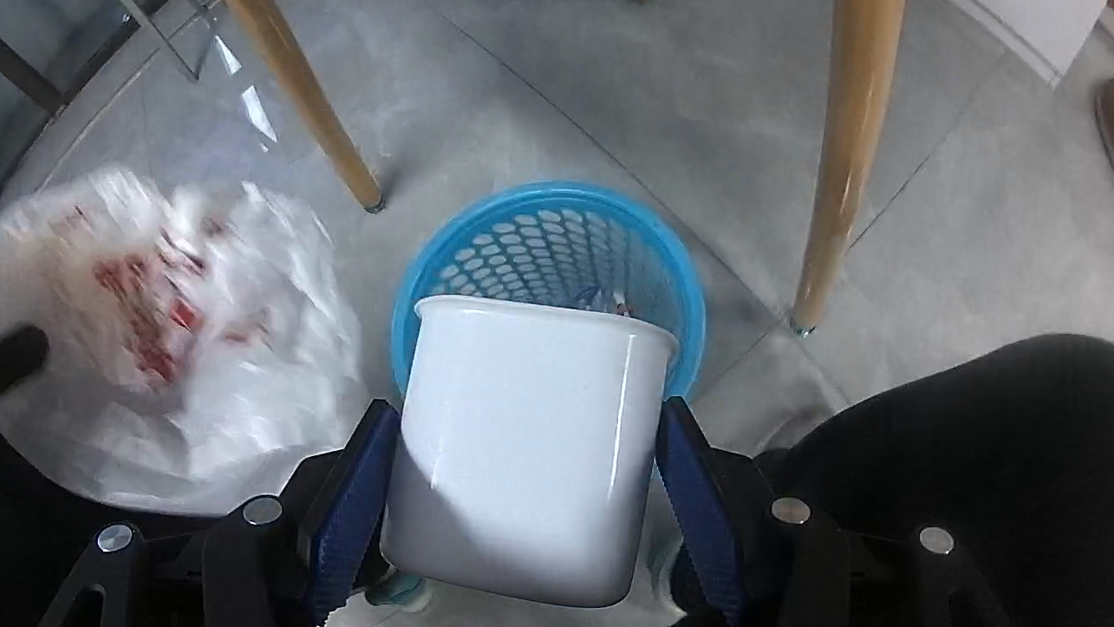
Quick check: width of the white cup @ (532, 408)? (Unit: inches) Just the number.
2.0
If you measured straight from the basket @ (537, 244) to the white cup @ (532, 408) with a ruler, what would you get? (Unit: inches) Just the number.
18.3
